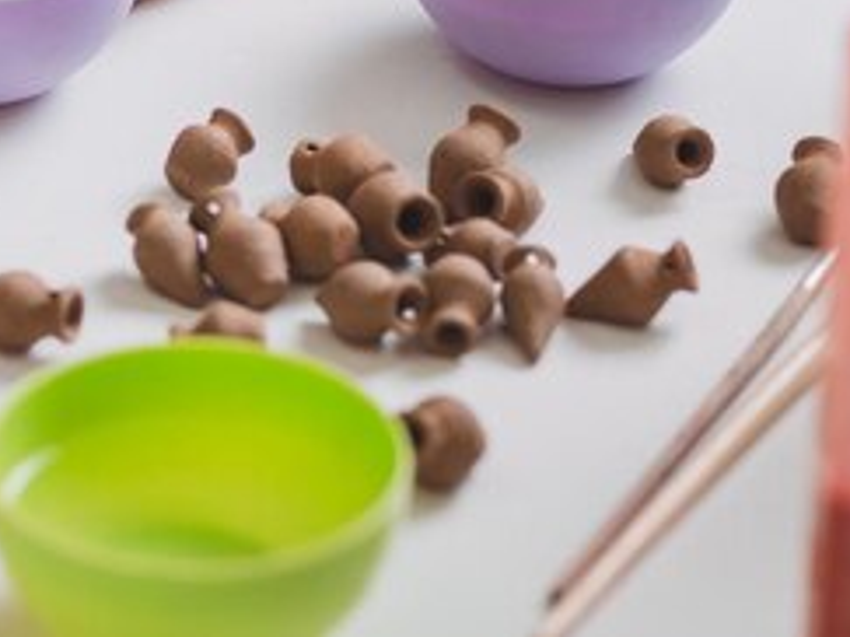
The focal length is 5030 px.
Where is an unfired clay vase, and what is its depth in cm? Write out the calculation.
Position in the image: (634, 285)
Edges: (568, 313), (690, 264)
Size in pixels = sqrt((690 - 568)**2 + (313 - 264)**2) = 131 px
True size ~ 3.9 cm
Distance = focal length * true size / size in pixels = 5030 * 3.9 / 131 = 149.7 cm
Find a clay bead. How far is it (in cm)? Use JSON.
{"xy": [22, 313], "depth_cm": 145.5}
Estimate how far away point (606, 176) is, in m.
1.552
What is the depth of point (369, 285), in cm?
146.2
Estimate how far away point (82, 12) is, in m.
1.567
